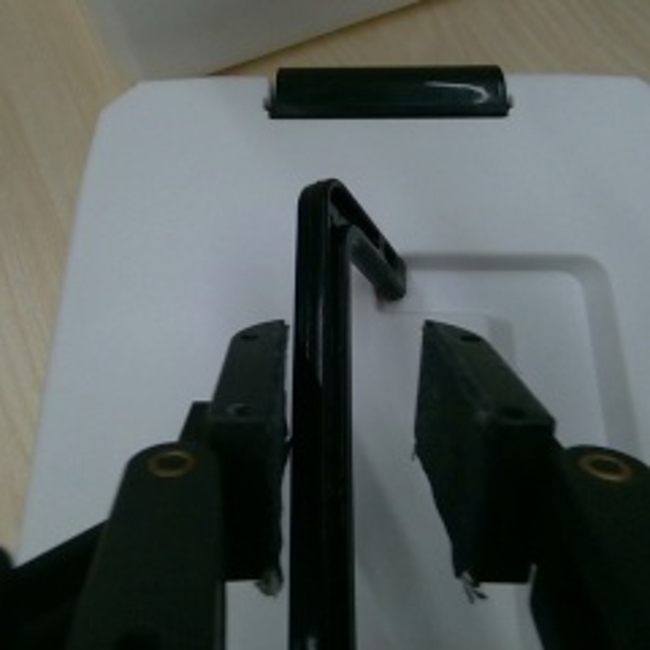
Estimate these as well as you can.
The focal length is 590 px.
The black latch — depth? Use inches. Approx. 6.6 inches.
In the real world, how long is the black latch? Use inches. Approx. 2.7 inches.
